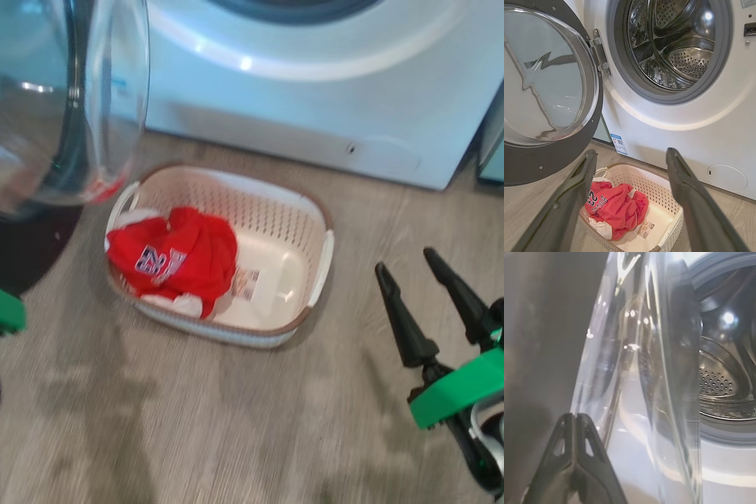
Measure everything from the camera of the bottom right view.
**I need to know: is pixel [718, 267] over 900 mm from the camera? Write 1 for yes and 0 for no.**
0

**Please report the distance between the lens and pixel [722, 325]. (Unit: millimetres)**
about 475 mm

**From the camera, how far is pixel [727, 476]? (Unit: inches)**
about 22.2 in

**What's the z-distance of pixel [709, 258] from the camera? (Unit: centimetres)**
about 43.8 cm

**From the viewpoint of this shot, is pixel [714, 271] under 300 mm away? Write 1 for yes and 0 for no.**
0

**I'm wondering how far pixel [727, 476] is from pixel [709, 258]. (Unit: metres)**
about 0.403 m

